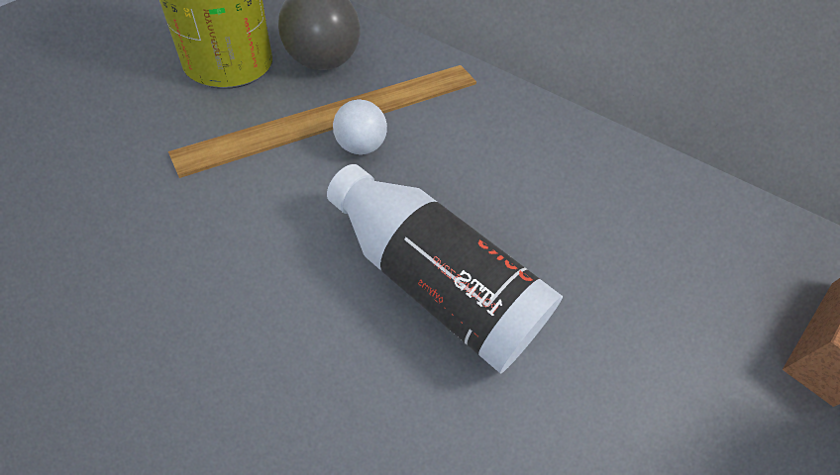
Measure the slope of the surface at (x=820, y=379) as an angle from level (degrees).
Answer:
90
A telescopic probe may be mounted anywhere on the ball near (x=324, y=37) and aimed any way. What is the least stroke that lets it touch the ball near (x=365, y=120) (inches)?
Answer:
2.3
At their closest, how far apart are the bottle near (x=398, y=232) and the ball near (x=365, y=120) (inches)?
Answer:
1.3
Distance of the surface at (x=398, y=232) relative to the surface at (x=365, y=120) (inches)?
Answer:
4.4
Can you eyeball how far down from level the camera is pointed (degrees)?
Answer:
54
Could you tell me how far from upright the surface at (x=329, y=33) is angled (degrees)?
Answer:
25
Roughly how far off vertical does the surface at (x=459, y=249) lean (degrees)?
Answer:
85
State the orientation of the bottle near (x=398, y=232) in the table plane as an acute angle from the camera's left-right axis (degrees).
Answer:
43
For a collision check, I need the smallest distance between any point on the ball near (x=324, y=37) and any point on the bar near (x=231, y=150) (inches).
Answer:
1.2
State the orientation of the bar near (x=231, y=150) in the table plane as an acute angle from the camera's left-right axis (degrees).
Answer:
31
